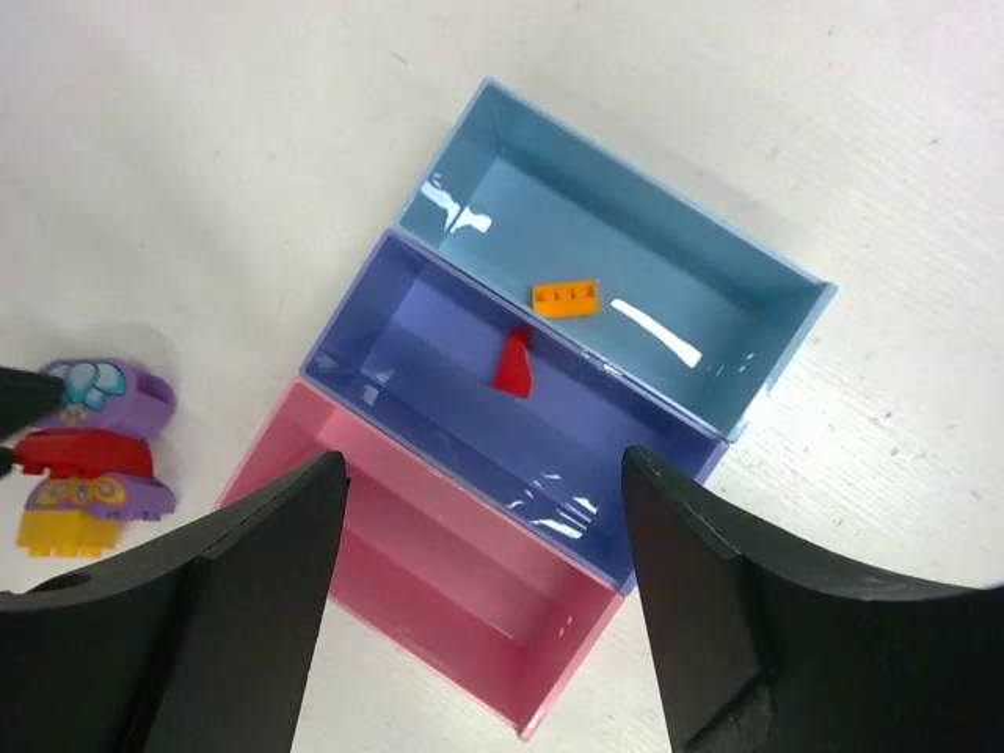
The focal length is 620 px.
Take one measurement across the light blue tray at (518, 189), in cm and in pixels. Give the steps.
Real span ≈ 16.5 cm
Edges: (438, 153), (783, 368)
Apparent span = √((783 − 438)² + (368 − 153)²) = 407 px
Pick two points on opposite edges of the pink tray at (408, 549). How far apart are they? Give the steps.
Real span ≈ 16.4 cm
Edges: (255, 439), (575, 669)
Apparent span = √((575 − 255)² + (669 − 439)²) = 394 px
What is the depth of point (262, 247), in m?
0.341
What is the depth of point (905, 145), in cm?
30.6
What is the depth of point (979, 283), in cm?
30.3
